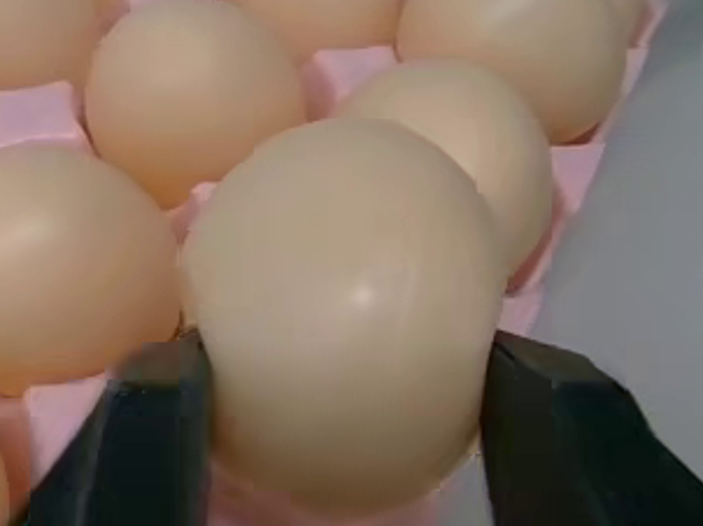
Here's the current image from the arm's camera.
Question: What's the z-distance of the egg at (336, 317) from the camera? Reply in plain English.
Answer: 3.8 inches, roughly.

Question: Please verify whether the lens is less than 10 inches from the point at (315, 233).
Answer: yes

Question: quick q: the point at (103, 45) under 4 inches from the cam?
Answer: no

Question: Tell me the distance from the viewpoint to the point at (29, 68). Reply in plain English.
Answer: The point at (29, 68) sits about 6.4 inches away.

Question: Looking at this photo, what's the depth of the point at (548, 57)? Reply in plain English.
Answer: The camera is 6.8 inches from the point at (548, 57).

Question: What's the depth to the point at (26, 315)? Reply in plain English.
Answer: The depth is 4.6 inches.

